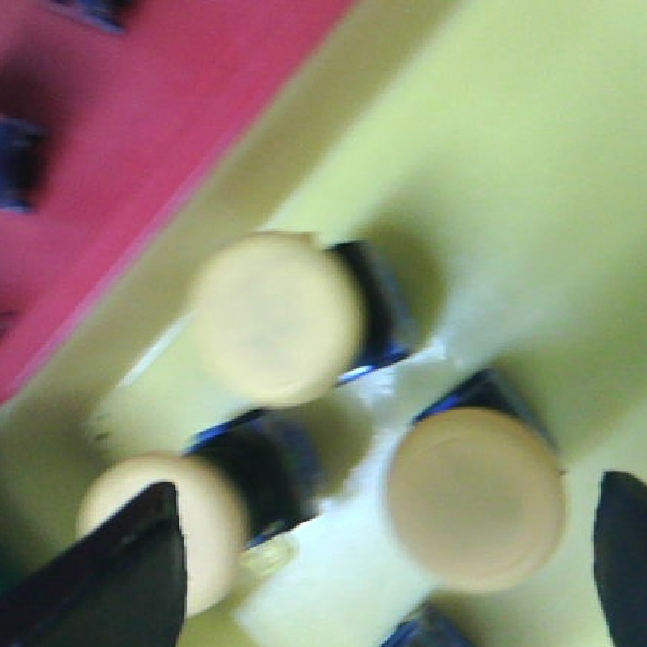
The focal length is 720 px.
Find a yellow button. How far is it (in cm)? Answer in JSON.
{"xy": [474, 500], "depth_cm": 15.8}
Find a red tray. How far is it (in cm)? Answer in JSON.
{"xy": [141, 109], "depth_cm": 23.6}
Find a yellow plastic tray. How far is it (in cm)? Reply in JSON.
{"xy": [608, 191], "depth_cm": 21.2}
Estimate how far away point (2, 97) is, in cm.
24.5
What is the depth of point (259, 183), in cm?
21.8
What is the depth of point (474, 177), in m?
0.219
